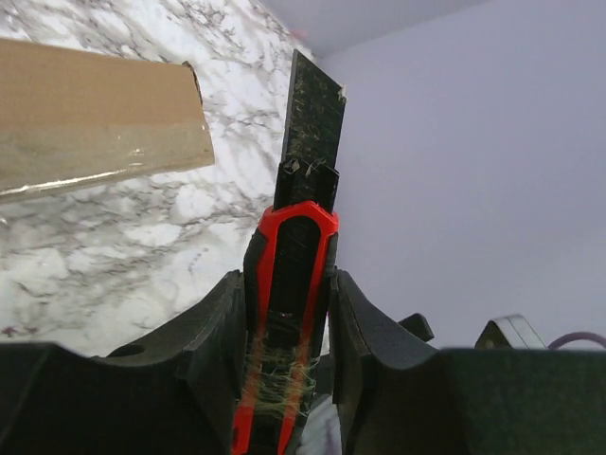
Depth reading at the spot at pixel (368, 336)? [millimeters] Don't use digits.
Eighty-two millimetres.
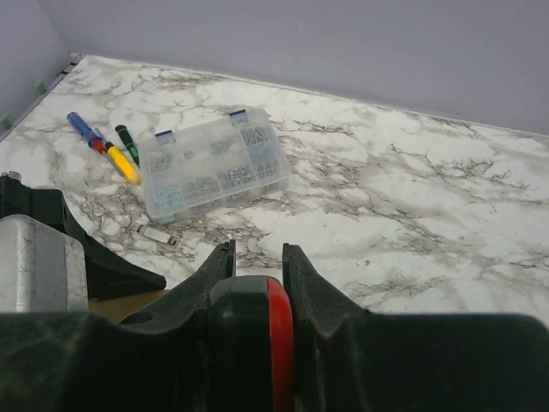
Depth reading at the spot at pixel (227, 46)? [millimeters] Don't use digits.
Six hundred ten millimetres.
